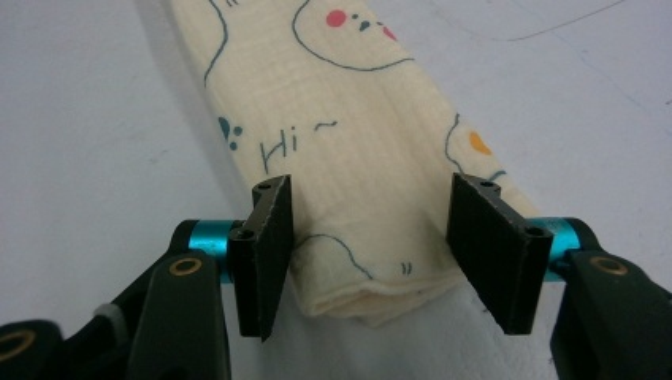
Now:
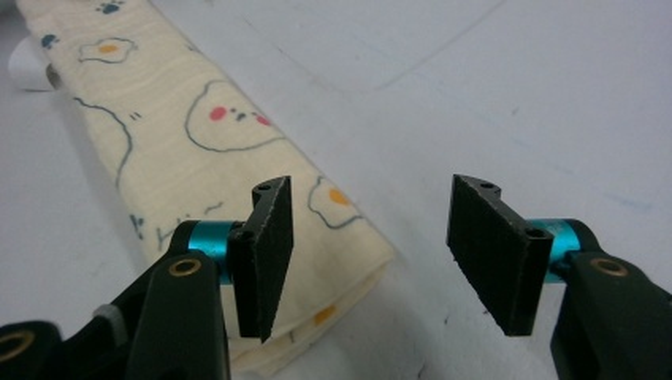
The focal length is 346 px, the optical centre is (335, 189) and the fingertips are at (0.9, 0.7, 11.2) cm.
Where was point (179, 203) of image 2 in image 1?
[282, 112]
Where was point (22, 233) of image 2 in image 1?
[64, 95]
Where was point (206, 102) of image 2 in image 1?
[322, 2]
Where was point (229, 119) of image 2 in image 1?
[349, 27]
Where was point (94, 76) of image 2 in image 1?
out of view
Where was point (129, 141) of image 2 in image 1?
[224, 30]
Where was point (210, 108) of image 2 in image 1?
[326, 10]
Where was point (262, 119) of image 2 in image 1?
[389, 32]
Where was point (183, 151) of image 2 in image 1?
[287, 51]
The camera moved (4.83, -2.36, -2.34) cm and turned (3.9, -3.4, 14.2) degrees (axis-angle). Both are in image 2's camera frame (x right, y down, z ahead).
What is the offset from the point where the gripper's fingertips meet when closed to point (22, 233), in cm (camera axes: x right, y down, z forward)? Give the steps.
Match in image 1: (64, 95)
Lens distortion: small
Corrected for the turn = (64, 95) rotated by (-3.9, 3.4, -14.2) degrees = (87, 186)
Shift in x = 87 - 22 = 65 px
Pixels from centre = 87 - 335 = -248 px
Depth = (focal length * move right - pixels from centre * move ahead) / shift = (346 * 4.83 - (-248) * (-2.34)) / 65 = (1671.18 - 580.32) / 65 = 1090.86 / 65 = 16.8 cm
Right of the camera = (x - centre x) * depth / focal length = (22 - 335) * 16.8 / 346 = -15.2 cm
Down from the camera = (y - centre y) * depth / focal length = (233 - 189) * 16.8 / 346 = 2.1 cm
Offset = (right, down, depth) - fingertips = (-15.2, 2.1, 16.8) - (0.9, 0.7, 11.2) = (-16.1, 1.4, 5.6) cm
Would closing now pinch that exact spot? no
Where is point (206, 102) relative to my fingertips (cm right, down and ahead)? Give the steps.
Match in image 1: (322, 2)
Lens distortion: small
Corrected for the turn = (322, 2) rotated by (-3.9, 3.4, -14.2) degrees = (301, 38)
Shift in x = 301 - 206 = 95 px
Pixels from centre = 301 - 335 = -34 px
Depth = (focal length * move right - pixels from centre * move ahead) / shift = (346 * 4.83 - (-34) * (-2.34)) / 95 = (1671.18 - 79.56) / 95 = 1591.62 / 95 = 16.8 cm
Right of the camera = (x - centre x) * depth / focal length = (206 - 335) * 16.8 / 346 = -6.3 cm
Down from the camera = (y - centre y) * depth / focal length = (102 - 189) * 16.8 / 346 = -4.2 cm
Offset = (right, down, depth) - fingertips = (-6.3, -4.2, 16.8) - (0.9, 0.7, 11.2) = (-7.2, -4.9, 5.6) cm
Would closing now pinch that exact spot? no
